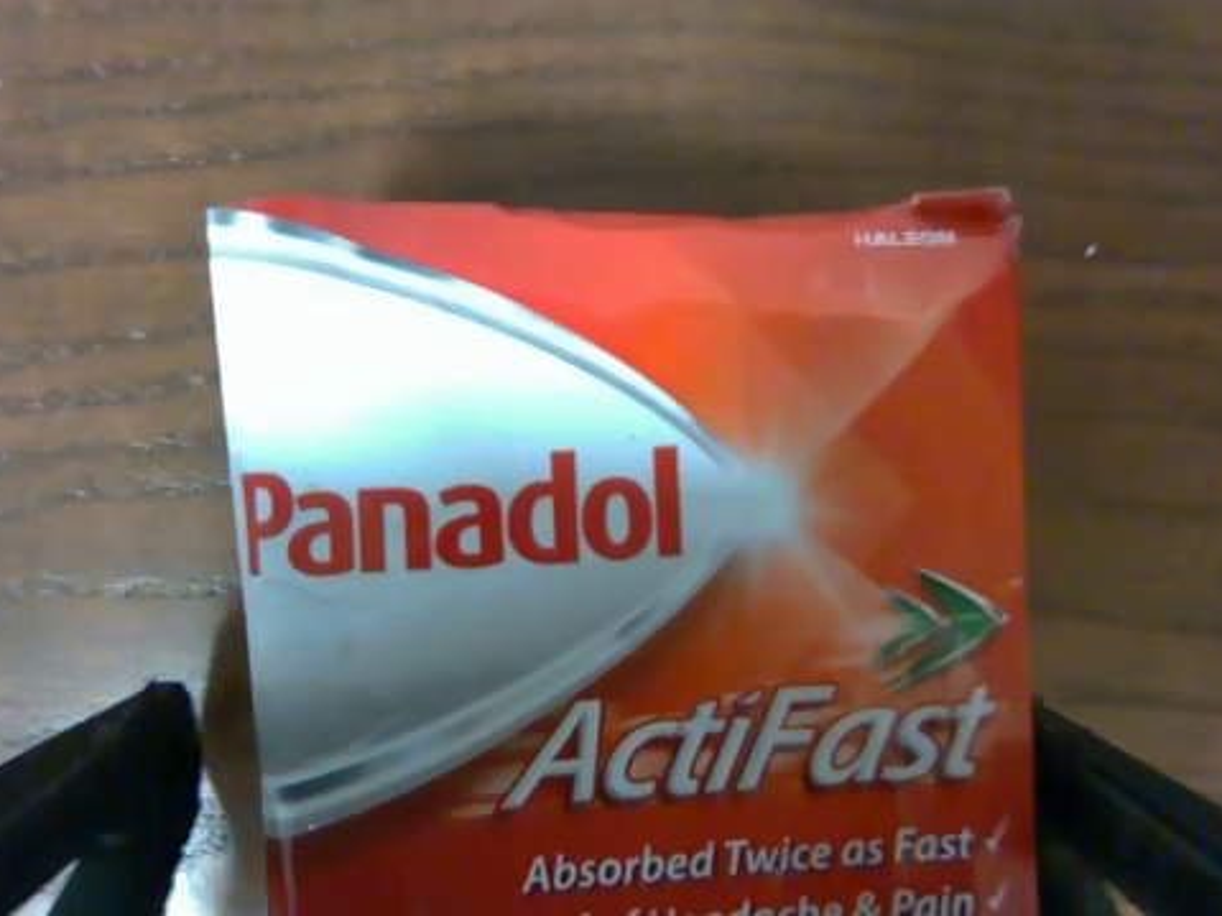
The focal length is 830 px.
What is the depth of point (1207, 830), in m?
0.064
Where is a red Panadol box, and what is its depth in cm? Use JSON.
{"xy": [621, 560], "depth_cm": 6.8}
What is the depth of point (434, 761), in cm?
6.7
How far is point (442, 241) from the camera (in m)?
0.069
